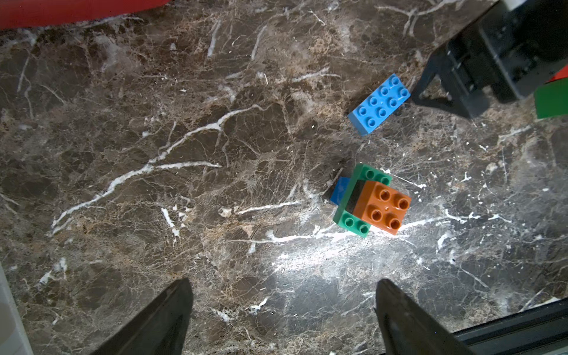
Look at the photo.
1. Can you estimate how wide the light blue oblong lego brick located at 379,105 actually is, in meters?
Edge to edge, the light blue oblong lego brick located at 379,105 spans 0.031 meters.
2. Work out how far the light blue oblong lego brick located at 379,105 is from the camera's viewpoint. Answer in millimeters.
The distance from the camera to the light blue oblong lego brick located at 379,105 is 229 millimeters.
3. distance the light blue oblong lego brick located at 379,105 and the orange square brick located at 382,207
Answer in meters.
Measured point to point, the light blue oblong lego brick located at 379,105 and the orange square brick located at 382,207 are 0.127 meters apart.
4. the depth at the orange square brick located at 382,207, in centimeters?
The camera sees the orange square brick located at 382,207 at a depth of 16.0 centimeters.
